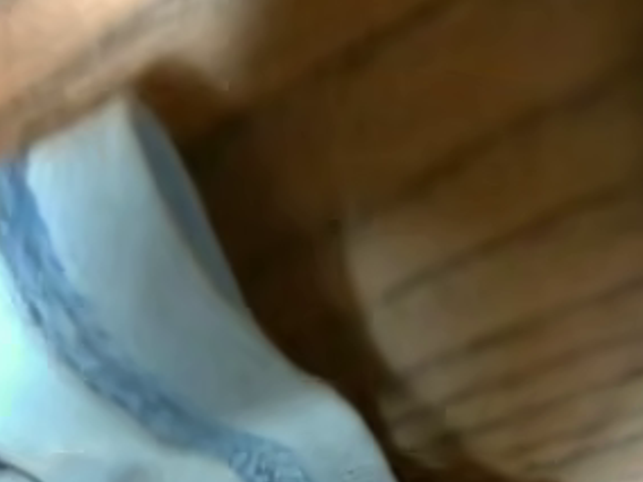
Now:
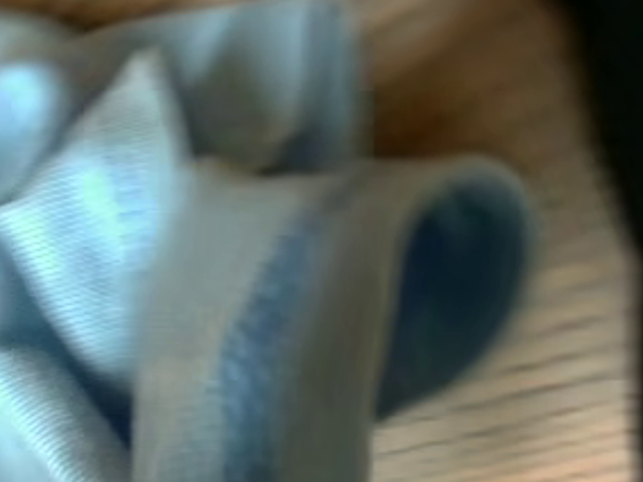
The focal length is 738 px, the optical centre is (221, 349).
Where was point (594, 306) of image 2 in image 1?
out of view
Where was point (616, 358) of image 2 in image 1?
out of view
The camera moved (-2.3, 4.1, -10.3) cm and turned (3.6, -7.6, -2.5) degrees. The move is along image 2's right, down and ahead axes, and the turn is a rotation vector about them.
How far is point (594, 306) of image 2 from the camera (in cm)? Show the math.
Match in image 1: out of view, so can't triangulate
Estimated depth: about 17.8 cm
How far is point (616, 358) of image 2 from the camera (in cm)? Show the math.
Match in image 1: out of view, so can't triangulate
Estimated depth: about 18.4 cm
